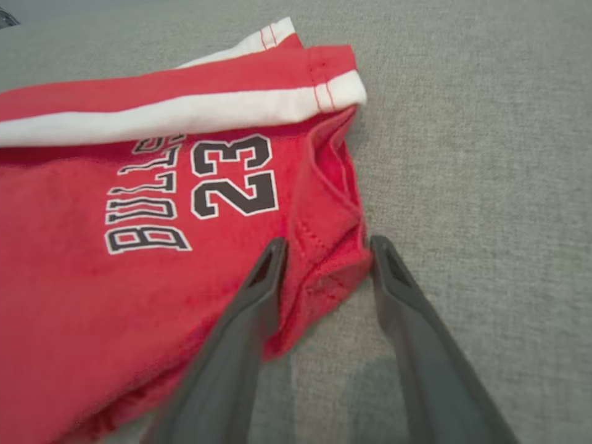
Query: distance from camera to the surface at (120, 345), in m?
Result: 0.091 metres.
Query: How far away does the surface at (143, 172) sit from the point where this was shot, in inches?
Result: Depth: 5.0 inches.
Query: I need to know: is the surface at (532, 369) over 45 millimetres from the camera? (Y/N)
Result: Y.
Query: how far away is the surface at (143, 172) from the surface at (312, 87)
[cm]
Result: Looks like 7.6 centimetres.
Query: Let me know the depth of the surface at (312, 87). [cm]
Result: It's roughly 11.7 centimetres from the lens.
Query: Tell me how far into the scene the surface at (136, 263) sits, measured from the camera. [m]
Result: Around 0.106 metres.
